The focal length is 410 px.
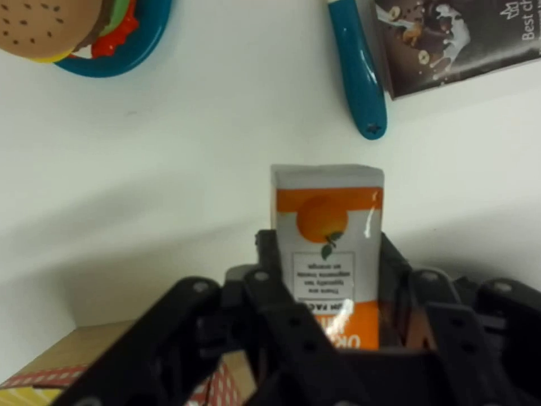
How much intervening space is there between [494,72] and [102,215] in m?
0.25

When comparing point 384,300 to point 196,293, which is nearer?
point 196,293

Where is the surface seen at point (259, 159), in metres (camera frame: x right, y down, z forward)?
(-0.007, -0.026, 0.246)

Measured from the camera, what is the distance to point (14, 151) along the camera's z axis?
0.26 m

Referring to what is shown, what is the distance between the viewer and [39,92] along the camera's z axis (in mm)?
242

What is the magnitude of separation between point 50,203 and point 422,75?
0.806 ft

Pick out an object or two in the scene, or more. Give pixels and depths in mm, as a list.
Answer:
- dark box (478,45): 183 mm
- small orange-and-white juice carton (322,270): 150 mm
- blue-handled utensil (359,84): 206 mm
- toy burger (43,25): 161 mm

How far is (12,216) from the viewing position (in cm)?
28.9

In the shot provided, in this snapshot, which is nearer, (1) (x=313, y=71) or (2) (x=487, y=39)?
(2) (x=487, y=39)

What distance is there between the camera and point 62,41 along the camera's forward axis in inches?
6.67

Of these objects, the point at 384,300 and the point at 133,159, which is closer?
the point at 384,300

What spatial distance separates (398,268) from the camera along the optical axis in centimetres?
13.8

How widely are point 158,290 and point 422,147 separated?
20.6 centimetres

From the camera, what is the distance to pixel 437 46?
185mm

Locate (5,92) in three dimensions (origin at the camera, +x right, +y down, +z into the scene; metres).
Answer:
(-0.163, -0.068, 0.244)

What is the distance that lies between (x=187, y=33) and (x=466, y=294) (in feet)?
0.58

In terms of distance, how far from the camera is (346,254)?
0.15 m

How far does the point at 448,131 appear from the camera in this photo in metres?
0.23
